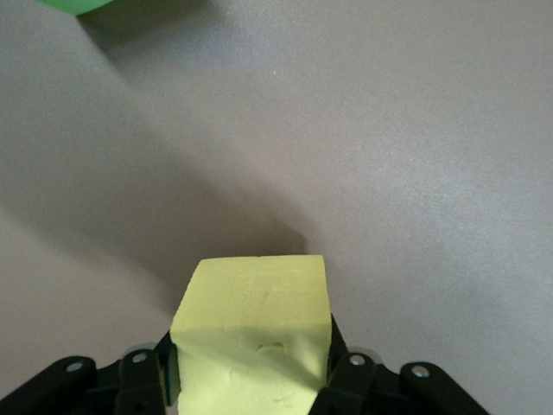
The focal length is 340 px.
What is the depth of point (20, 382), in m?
0.218
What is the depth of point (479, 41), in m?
0.152
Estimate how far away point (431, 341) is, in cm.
19.9
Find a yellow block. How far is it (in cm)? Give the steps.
Position in the image: (252, 326)
Edges: (171, 335), (330, 335)
Apparent size = 330 − 171 = 159 px
Physical size ≈ 5.7 cm
Depth = focal length × physical size / apparent size = 340 × 5.7 / 159 = 12.2 cm
